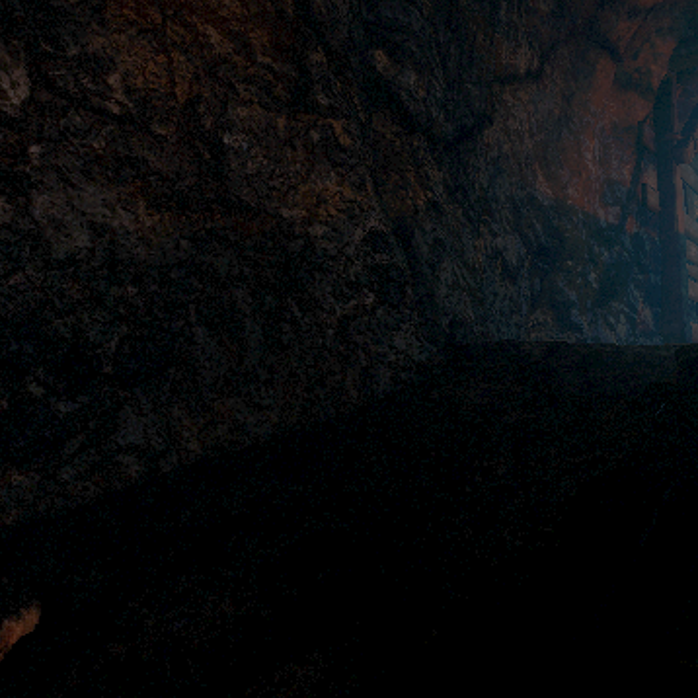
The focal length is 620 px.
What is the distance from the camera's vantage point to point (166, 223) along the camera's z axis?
262cm

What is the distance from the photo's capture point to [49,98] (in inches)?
93.6

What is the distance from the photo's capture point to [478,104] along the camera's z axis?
4.64 m

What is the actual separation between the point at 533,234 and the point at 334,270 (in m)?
3.58

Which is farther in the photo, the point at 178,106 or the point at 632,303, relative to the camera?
the point at 632,303

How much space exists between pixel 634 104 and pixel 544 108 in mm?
1548

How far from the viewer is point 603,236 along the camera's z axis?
6.68 meters

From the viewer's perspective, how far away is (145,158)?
2580 millimetres

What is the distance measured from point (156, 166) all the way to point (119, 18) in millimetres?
642

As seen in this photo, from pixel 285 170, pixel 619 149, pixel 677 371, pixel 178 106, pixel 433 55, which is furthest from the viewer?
pixel 619 149

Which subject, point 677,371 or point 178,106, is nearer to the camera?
point 677,371

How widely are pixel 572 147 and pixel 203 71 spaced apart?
4.48 meters

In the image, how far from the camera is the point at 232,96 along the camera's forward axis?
2774mm

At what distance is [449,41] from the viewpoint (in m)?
4.21

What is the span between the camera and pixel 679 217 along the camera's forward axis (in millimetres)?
6576

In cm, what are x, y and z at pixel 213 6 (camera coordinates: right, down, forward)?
(-63, -159, 268)

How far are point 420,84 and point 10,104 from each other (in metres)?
2.45

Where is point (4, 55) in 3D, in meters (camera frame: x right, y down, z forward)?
(-1.31, -1.12, 2.24)

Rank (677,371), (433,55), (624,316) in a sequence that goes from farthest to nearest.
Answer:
1. (624,316)
2. (433,55)
3. (677,371)

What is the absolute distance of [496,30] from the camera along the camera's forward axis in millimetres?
4699

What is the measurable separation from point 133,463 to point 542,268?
4.71m

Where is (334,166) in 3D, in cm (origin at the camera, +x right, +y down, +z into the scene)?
(-7, -92, 301)

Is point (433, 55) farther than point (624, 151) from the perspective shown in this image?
No
